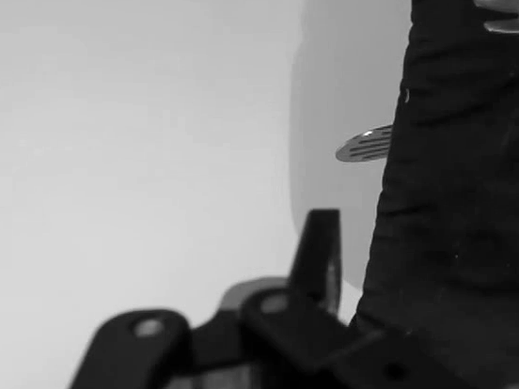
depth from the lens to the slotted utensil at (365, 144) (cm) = 50.3
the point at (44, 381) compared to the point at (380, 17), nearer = point at (44, 381)
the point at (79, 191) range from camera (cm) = 60.6
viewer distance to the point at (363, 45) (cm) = 64.5
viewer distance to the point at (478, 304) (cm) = 34.4
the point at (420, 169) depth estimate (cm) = 36.4
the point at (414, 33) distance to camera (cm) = 35.4
